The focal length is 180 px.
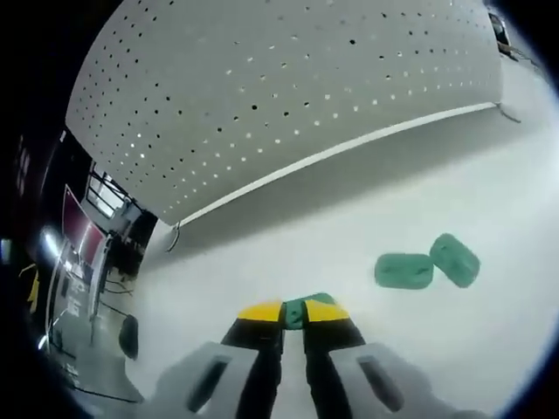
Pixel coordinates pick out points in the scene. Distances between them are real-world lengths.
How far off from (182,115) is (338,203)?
0.681 ft

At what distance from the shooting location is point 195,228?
0.298m

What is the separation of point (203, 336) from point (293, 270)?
134mm

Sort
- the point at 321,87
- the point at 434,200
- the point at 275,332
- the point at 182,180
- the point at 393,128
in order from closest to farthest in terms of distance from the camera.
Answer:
the point at 275,332
the point at 434,200
the point at 321,87
the point at 393,128
the point at 182,180

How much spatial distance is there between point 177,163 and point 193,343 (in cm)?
24.1

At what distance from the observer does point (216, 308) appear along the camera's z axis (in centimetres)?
17.5

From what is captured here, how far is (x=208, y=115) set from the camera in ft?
0.579

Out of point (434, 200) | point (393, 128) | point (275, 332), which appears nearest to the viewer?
point (275, 332)

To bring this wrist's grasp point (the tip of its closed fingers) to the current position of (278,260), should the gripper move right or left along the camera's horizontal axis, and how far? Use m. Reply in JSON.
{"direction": "left", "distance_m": 0.023}

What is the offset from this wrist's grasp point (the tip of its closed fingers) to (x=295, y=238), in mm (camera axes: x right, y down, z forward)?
(-6, -31, 54)

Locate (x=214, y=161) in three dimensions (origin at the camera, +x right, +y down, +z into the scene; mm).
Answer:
(-103, -71, 228)

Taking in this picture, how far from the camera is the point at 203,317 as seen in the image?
176 mm

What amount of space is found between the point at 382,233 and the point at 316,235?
0.061 meters

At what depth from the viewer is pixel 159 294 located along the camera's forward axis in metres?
0.246

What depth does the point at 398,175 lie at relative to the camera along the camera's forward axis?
0.163 metres

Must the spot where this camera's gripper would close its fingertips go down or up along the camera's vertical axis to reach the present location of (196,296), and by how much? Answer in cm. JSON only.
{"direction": "down", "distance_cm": 5.1}

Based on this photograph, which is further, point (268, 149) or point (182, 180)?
point (182, 180)

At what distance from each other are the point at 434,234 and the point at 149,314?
1.411 ft

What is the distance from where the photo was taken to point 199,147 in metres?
0.209

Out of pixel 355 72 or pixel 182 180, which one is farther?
pixel 182 180

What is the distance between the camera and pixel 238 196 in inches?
11.02

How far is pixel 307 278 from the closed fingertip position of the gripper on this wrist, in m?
0.023

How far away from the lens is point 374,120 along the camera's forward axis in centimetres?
18.9

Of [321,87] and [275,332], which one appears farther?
[321,87]

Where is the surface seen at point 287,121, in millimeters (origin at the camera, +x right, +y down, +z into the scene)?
(-3, -106, 193)

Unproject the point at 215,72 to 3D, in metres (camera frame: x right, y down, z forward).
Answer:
(-0.078, -0.148, 0.137)

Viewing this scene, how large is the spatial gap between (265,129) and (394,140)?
0.520ft
